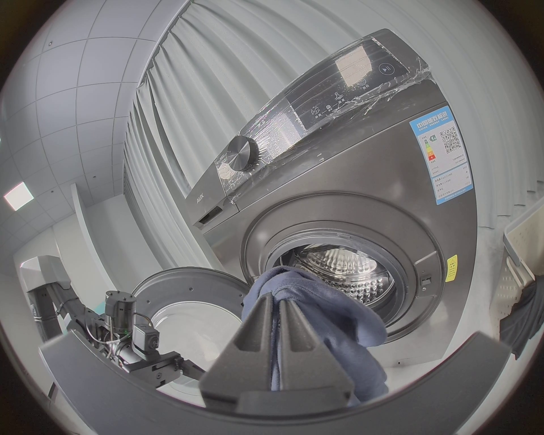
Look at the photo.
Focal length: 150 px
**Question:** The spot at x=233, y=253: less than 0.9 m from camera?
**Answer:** yes

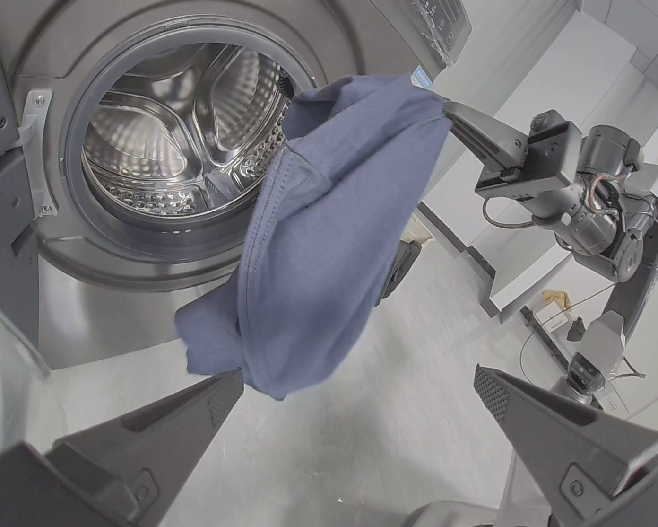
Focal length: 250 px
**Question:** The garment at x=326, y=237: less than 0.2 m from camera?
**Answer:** yes

